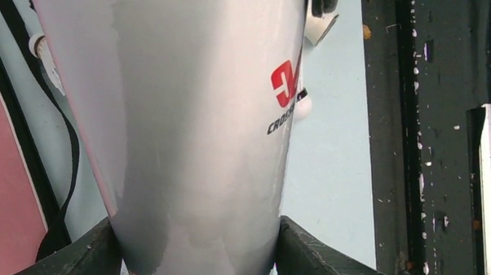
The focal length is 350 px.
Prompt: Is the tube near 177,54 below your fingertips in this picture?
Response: No.

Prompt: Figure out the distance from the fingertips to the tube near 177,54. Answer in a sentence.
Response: The tube near 177,54 is located 0.089 m from the end effector's fingertips.

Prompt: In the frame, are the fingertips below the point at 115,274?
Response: No.

